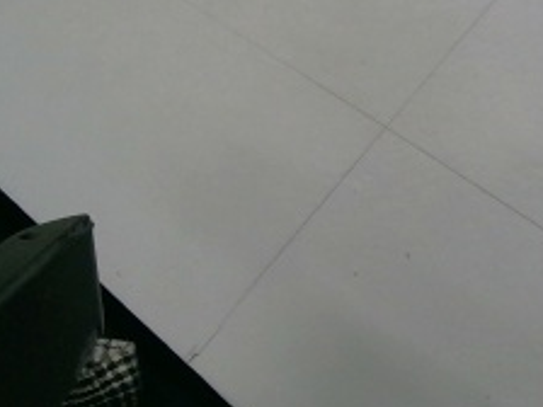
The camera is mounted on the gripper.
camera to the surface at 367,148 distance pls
Approximately 19.4 cm

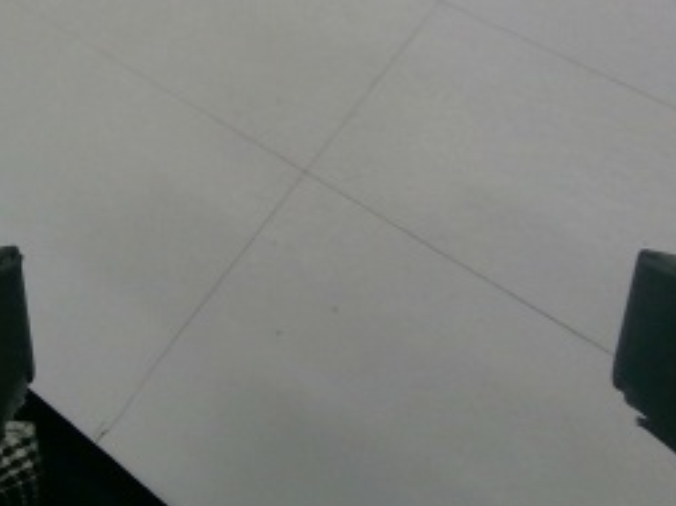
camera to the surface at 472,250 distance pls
Approximately 19.8 cm

